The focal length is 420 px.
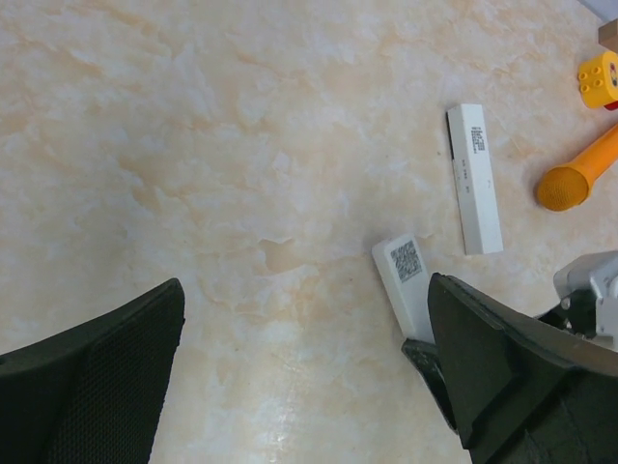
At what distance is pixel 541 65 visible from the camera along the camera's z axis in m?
0.506

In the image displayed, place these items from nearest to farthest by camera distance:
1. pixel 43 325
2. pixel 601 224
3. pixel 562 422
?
pixel 562 422
pixel 43 325
pixel 601 224

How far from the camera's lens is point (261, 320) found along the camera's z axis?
33.6 centimetres

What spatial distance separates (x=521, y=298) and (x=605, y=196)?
20.4cm

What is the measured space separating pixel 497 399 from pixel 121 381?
88 mm

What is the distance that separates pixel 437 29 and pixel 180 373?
42.1cm

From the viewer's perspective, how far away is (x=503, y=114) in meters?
0.470

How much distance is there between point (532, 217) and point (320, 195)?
0.871ft

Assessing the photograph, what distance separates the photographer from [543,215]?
18.85 inches

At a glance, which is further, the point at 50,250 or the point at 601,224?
the point at 601,224

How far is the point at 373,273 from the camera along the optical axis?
38.1cm

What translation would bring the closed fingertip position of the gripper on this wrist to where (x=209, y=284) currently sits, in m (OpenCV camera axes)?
(-0.078, 0.021, 0.174)

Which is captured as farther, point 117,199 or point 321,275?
point 321,275

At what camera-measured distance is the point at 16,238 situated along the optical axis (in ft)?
0.908

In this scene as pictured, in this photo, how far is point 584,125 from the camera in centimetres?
52.6

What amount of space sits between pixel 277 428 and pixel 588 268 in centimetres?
24.9

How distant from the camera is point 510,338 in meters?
0.093

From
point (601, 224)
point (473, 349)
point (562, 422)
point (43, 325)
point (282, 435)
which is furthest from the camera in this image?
point (601, 224)

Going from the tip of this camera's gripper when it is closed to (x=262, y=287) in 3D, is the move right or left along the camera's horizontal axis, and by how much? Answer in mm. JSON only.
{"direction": "left", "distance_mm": 39}

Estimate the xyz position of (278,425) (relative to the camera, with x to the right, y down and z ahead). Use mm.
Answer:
(-25, 155, 333)

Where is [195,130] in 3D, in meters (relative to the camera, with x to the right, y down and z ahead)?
(-0.090, -0.080, 0.331)

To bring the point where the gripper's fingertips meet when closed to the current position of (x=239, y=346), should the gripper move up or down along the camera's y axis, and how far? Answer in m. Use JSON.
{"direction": "down", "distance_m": 0.070}

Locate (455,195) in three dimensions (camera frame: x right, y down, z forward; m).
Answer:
(0.151, -0.037, 0.429)

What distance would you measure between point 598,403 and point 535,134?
0.497 metres

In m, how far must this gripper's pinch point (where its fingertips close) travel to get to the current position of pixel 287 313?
0.203

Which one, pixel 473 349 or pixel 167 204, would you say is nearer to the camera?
pixel 473 349

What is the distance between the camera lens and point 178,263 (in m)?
0.316
